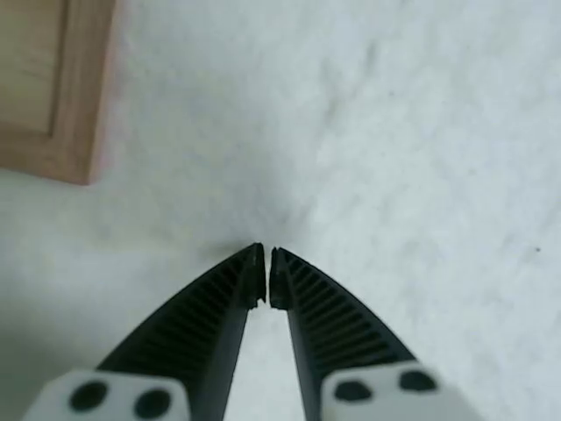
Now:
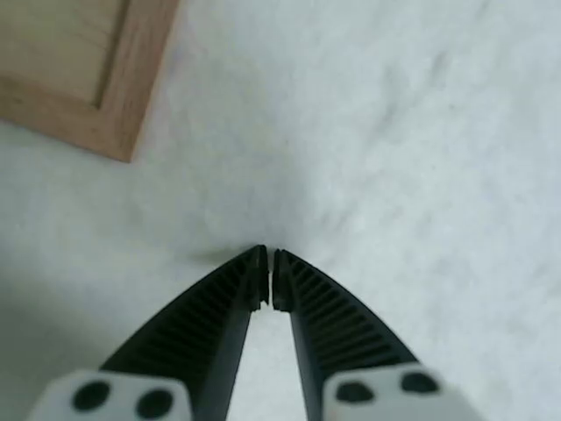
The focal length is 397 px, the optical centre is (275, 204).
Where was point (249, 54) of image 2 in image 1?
[189, 68]
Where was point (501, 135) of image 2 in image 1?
[444, 113]
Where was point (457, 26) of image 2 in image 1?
[383, 15]
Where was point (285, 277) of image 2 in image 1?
on the gripper
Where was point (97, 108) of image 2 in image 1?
[50, 137]
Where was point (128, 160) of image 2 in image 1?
[87, 183]
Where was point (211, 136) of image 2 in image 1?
[165, 150]
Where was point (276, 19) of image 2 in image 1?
[210, 32]
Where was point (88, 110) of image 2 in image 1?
[42, 141]
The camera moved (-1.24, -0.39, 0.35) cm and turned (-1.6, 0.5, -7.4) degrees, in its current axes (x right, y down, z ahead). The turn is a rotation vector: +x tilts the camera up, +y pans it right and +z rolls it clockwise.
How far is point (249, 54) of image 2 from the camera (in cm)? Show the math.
Same point in image 1: (189, 68)
Lens distortion: small
With the camera's turn undone = (189, 68) rotated by (1.6, -0.5, 7.4) degrees = (204, 45)
Shift in x = 204 - 249 = -45 px
Pixels from centre = 204 - 275 = -71 px
Depth = (focal length · move right - pixels from centre · move ahead) / shift = (397 · (-1.24) - (-71) · 0.35) / (-45) = (-492.28 - (-24.85)) / (-45) = -467.43 / (-45) = 10.4 cm
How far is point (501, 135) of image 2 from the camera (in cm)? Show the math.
Same point in image 1: (444, 113)
Lens distortion: small
With the camera's turn undone = (444, 113) rotated by (1.6, -0.5, 7.4) degrees = (452, 124)
Shift in x = 452 - 501 = -49 px
Pixels from centre = 452 - 275 = 177 px
Depth = (focal length · move right - pixels from centre · move ahead) / shift = (397 · (-1.24) - 177 · 0.35) / (-49) = (-492.28 - 61.95) / (-49) = -554.23 / (-49) = 11.3 cm
